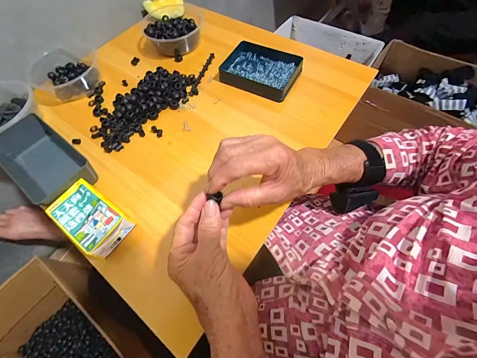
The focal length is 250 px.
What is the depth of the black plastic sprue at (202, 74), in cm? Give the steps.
Edges: (211, 53), (191, 96)
Actual size ≈ 10.2 cm
Size in pixels = √((211 - 191)² + (96 - 53)²) = 47 px
Depth = focal length · actual size / size in pixels = 250 · 10.2 / 47 = 54.3 cm
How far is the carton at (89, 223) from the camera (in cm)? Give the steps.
Edges: (60, 195), (116, 247)
Actual size ≈ 11.2 cm
Size in pixels = √((116 - 60)² + (247 - 195)²) = 76 px
Depth = focal length · actual size / size in pixels = 250 · 11.2 / 76 = 36.8 cm
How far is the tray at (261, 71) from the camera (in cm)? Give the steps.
Edges: (226, 57), (296, 80)
Actual size ≈ 15.3 cm
Size in pixels = √((296 - 226)² + (80 - 57)²) = 74 px
Depth = focal length · actual size / size in pixels = 250 · 15.3 / 74 = 51.7 cm
